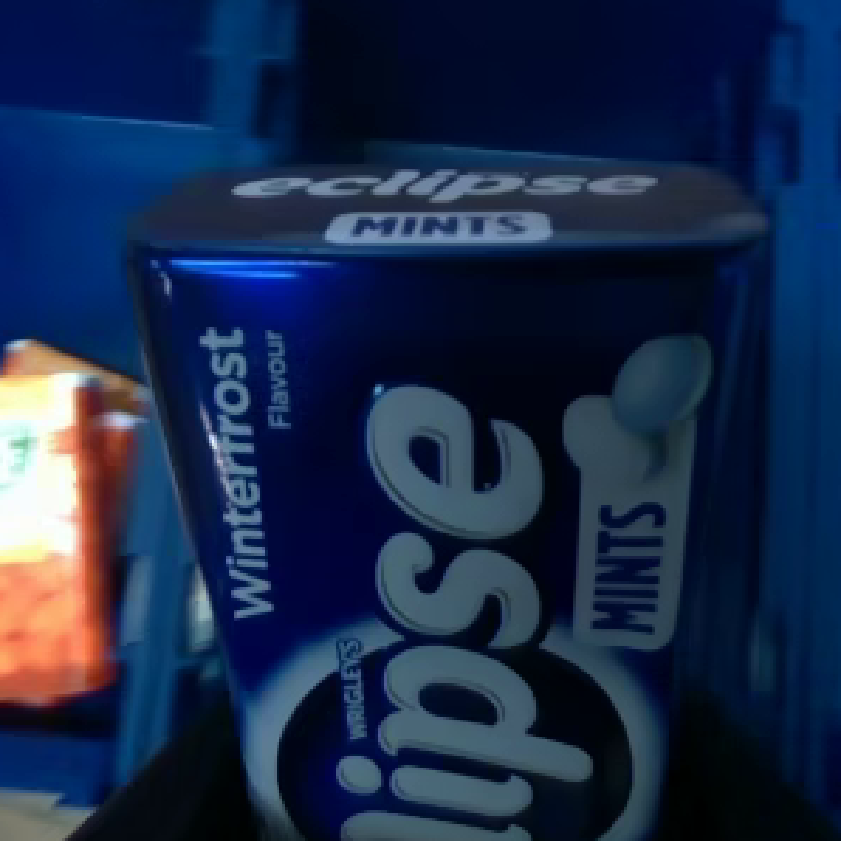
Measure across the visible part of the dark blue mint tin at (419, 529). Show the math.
Physical size ≈ 3.4 cm
Edges: (193, 529), (712, 529)
Apparent size = 712 - 193 = 519 px
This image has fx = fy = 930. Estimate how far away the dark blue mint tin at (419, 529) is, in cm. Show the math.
Distance from the camera = focal length · physical size / apparent size = 930 · 3.4 / 519 = 6.1 cm
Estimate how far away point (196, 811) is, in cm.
6.4
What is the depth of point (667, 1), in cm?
17.1
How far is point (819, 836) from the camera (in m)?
0.058
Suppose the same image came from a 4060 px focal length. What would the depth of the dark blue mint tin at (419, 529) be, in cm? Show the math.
Distance from the camera = focal length · physical size / apparent size = 4060 · 3.4 / 519 = 26.6 cm
